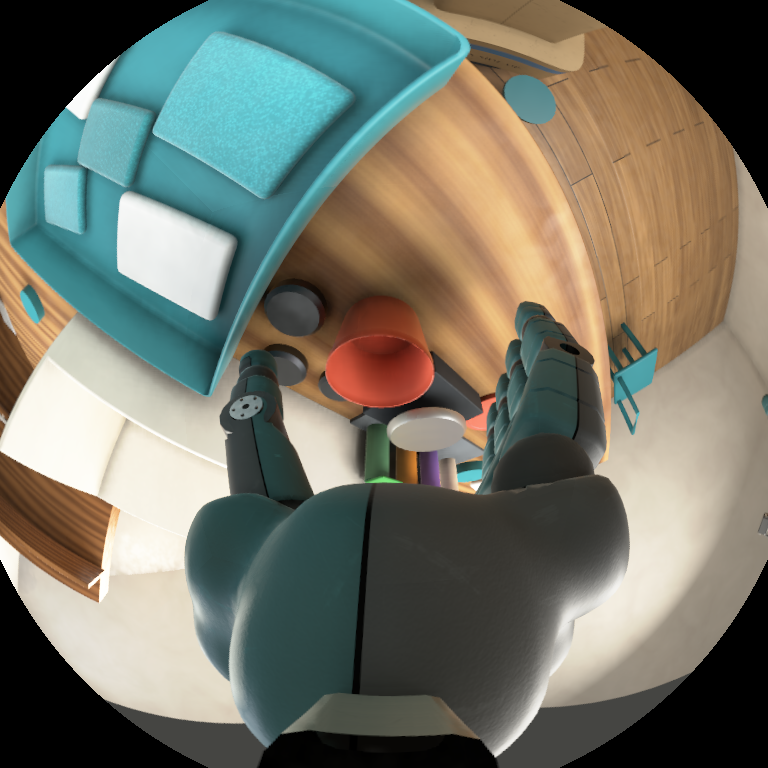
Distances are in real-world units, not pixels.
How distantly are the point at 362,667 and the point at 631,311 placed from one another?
5.685ft

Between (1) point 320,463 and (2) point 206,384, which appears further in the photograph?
(1) point 320,463

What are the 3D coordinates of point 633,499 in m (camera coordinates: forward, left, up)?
(1.085, -1.845, -0.854)

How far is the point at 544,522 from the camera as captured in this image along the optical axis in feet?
0.099

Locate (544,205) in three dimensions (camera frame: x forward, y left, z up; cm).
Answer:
(13.8, -12.7, 14.1)

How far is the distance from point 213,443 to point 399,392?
199 millimetres

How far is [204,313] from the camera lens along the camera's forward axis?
0.182 metres

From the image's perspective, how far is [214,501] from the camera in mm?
46

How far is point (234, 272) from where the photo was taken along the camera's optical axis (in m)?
0.171

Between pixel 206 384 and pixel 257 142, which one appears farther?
pixel 206 384

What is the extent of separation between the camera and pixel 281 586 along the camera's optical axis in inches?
0.82

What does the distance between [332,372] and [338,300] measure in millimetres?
67

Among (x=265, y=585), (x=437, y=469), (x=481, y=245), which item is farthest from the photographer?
(x=437, y=469)

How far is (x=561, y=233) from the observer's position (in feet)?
0.501

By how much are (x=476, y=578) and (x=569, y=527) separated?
0.019 m

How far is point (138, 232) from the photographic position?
112 mm

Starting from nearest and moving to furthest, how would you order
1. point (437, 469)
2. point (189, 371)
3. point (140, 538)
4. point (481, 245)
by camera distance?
1. point (481, 245)
2. point (189, 371)
3. point (437, 469)
4. point (140, 538)

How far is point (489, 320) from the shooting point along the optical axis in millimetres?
234

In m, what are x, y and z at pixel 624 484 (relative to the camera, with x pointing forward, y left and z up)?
(1.198, -1.818, -0.760)

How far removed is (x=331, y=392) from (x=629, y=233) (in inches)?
54.27

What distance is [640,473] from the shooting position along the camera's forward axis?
1.125 m

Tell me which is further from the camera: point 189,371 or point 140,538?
point 140,538

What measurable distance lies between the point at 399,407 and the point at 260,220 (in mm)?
238
